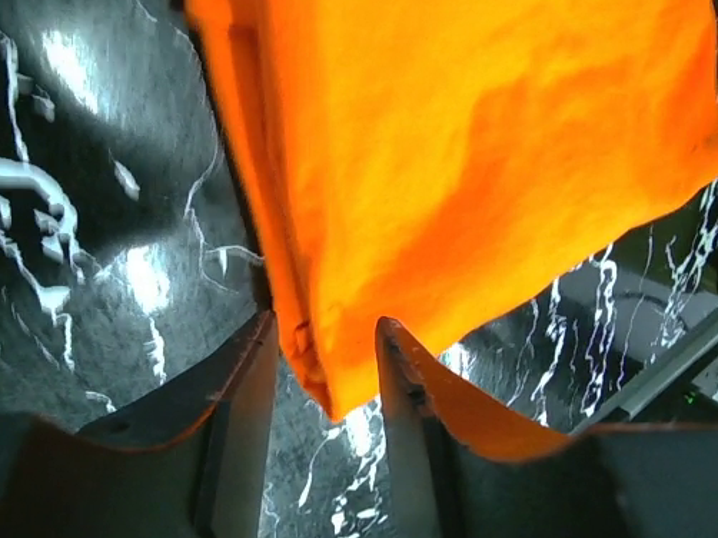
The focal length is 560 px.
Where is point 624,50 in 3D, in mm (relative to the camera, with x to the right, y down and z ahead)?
(110, -91, 232)

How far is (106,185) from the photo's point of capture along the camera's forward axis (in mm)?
150

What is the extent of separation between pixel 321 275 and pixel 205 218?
0.041 metres

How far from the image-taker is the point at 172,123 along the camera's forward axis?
6.09 inches

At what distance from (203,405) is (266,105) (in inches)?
3.67

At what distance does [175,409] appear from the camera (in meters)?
0.080

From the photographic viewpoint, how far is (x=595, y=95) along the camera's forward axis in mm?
227

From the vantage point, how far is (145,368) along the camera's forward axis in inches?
7.07

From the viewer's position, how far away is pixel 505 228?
0.674 ft

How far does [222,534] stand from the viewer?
7.2cm

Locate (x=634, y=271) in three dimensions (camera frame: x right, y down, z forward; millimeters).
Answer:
(185, 1, 382)

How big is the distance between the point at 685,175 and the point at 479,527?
0.257 metres

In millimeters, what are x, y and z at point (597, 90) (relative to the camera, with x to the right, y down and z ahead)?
(96, -72, 228)

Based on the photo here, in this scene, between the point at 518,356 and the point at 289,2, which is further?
the point at 518,356

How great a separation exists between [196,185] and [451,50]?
0.090 m

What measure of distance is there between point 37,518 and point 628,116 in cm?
25.8

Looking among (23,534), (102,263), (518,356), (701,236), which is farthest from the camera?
(701,236)

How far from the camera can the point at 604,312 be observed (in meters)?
0.377

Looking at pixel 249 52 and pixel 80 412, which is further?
pixel 80 412

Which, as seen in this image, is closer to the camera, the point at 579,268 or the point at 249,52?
the point at 249,52

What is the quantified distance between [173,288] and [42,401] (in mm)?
51

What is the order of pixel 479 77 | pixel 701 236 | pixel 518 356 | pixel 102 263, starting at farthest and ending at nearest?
pixel 701 236 → pixel 518 356 → pixel 479 77 → pixel 102 263

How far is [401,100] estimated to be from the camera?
0.167 m
